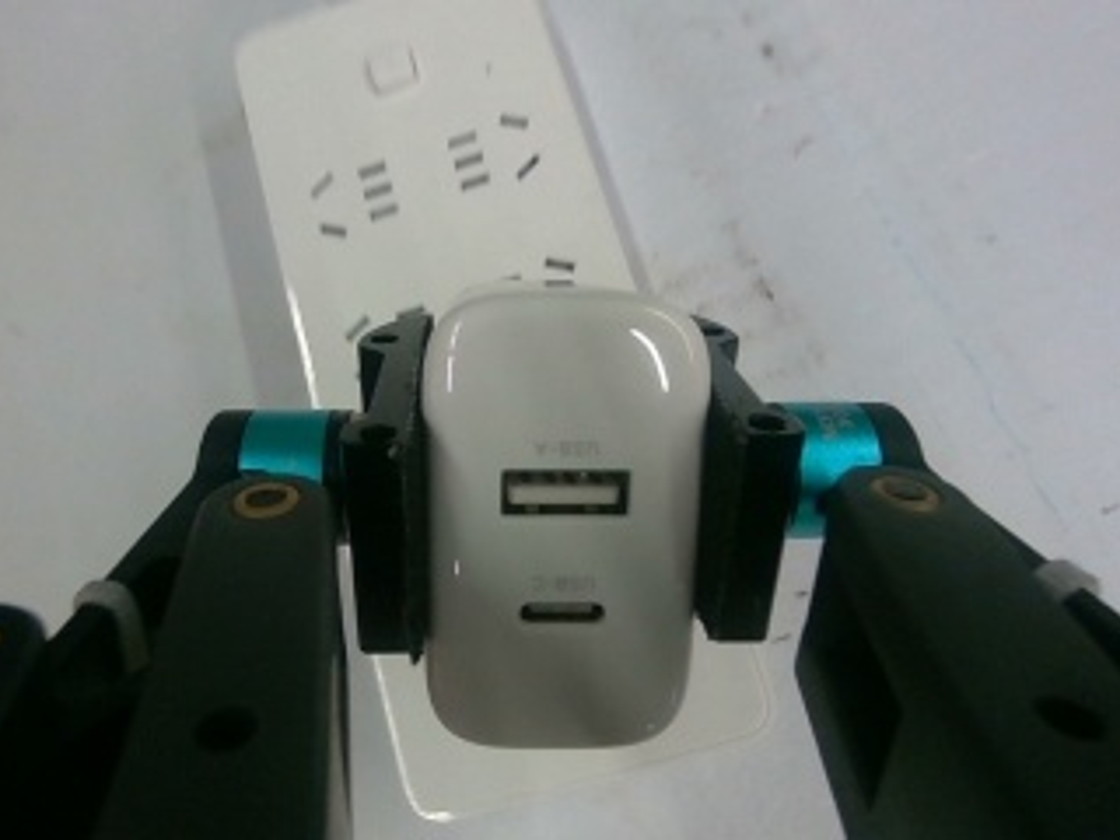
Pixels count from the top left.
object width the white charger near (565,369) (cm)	3.2
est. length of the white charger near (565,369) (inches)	2.3
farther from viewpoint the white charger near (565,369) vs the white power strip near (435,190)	white power strip
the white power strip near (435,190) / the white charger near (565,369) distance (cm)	12.6
